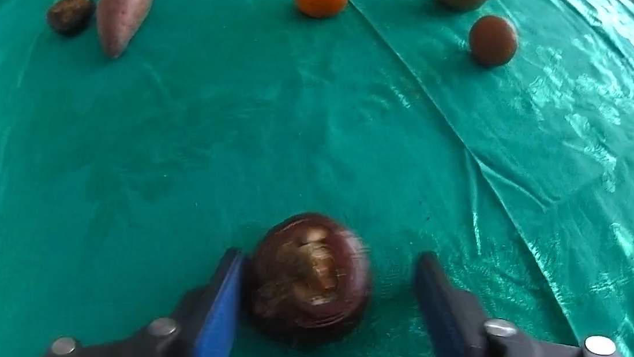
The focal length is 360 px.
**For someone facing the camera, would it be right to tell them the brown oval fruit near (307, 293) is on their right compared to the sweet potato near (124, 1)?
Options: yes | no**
no

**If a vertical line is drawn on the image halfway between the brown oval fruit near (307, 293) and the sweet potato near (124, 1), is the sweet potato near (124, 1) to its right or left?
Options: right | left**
left

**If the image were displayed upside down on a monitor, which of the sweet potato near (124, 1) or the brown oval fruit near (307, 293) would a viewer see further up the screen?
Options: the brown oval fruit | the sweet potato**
the brown oval fruit

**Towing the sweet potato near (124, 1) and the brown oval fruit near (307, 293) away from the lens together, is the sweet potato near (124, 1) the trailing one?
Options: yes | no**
no

